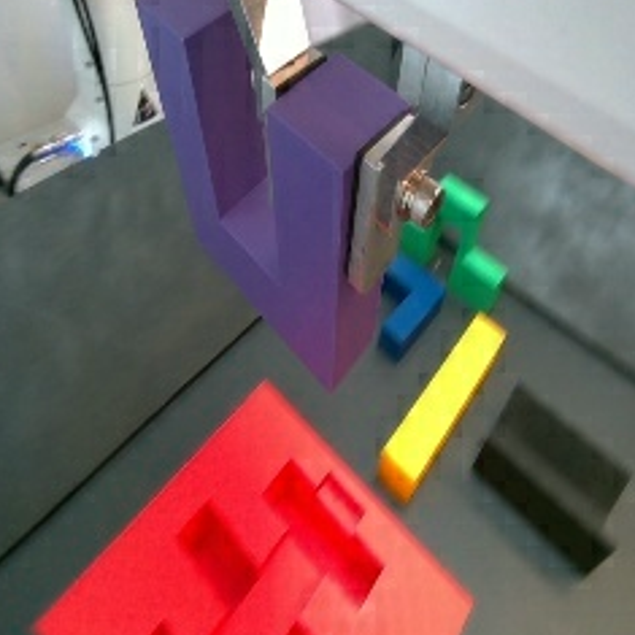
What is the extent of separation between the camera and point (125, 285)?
0.427 m

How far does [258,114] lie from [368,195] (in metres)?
0.086

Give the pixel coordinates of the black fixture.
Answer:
(544, 474)

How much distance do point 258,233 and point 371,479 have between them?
0.984 ft

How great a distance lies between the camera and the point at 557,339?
56.4 cm

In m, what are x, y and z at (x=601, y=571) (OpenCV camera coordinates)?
(0.267, 0.179, 0.406)

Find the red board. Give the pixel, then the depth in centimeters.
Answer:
[158,571], 31.9 centimeters

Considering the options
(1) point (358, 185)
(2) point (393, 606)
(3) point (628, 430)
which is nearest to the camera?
(1) point (358, 185)

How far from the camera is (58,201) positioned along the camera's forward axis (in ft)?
1.258

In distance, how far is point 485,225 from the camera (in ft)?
2.042

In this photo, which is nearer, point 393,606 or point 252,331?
point 393,606

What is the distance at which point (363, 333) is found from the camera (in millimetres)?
183

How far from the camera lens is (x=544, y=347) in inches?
21.80

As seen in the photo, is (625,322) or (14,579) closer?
(14,579)

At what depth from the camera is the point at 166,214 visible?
17.90 inches

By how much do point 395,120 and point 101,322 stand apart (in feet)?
1.245

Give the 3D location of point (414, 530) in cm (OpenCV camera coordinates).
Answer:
(9.3, 15.4, 41.0)

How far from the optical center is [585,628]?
1.244 ft

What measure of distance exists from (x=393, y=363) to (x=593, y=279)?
0.923ft
